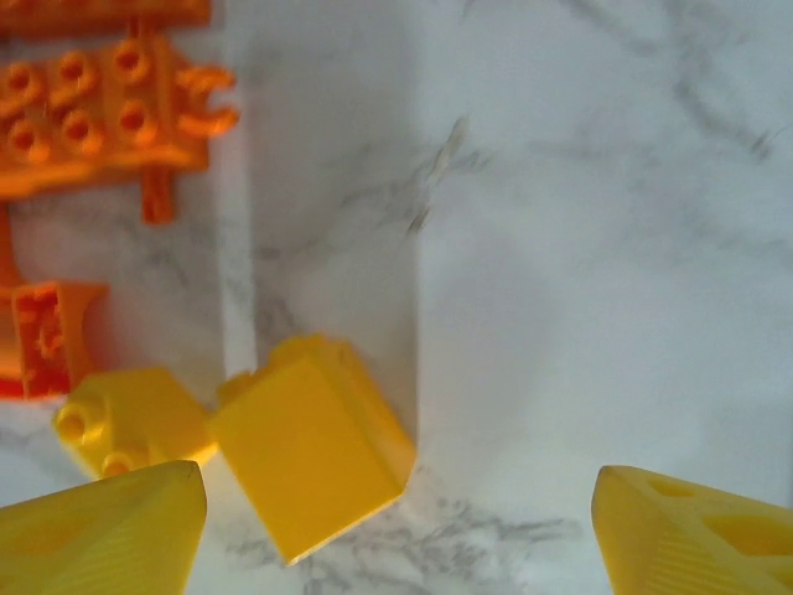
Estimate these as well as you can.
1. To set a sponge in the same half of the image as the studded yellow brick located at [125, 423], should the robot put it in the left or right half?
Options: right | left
left
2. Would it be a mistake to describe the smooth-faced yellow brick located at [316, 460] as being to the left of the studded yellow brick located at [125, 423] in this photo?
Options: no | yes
yes
